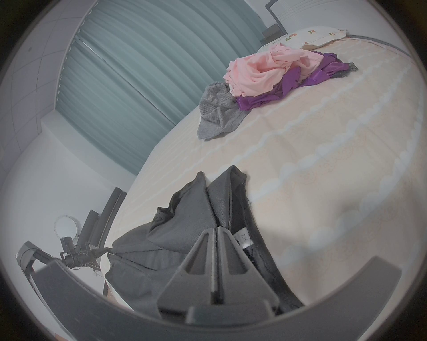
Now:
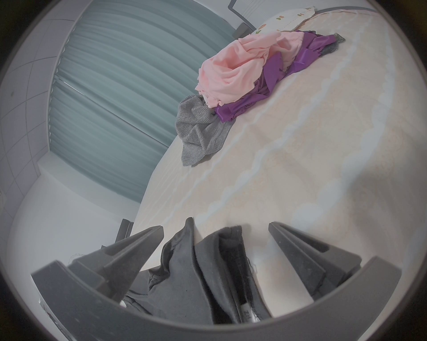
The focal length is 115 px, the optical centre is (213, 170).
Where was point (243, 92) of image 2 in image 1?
[263, 91]
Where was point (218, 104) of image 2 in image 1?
[241, 95]
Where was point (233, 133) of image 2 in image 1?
[247, 120]
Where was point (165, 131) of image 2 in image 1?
[175, 109]
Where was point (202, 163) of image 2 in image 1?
[216, 139]
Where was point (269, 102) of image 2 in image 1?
[280, 103]
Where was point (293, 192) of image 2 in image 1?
[283, 159]
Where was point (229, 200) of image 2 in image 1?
[237, 163]
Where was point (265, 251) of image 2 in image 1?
[260, 192]
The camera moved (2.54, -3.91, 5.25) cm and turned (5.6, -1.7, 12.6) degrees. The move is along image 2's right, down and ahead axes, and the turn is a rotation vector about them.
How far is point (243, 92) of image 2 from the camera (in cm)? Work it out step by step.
In image 1: (263, 91)
Lens distortion: too large to triangulate
Depth ≈ 15.7 cm
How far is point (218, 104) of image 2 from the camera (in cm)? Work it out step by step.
In image 1: (241, 95)
Lens distortion: too large to triangulate
Depth ≈ 20.3 cm
